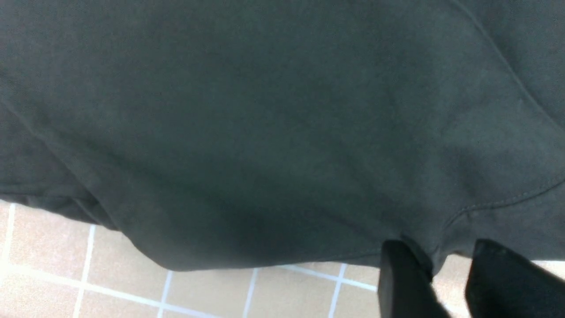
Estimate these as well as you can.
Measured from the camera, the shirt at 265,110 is 21.5 centimeters away.
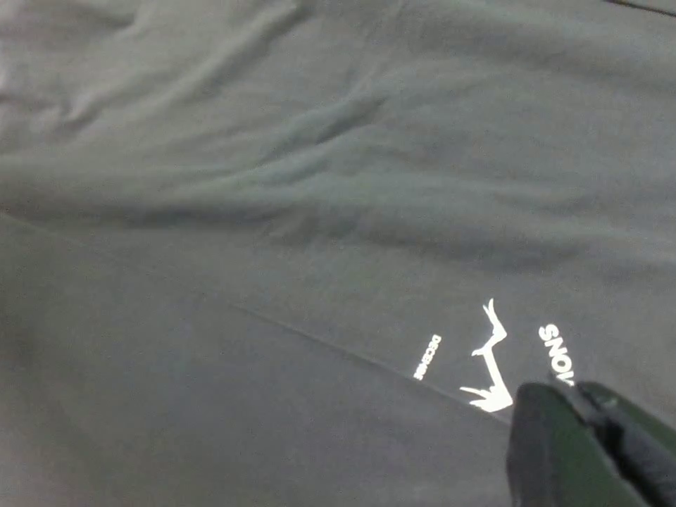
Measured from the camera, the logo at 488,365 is 32.6 centimeters away.
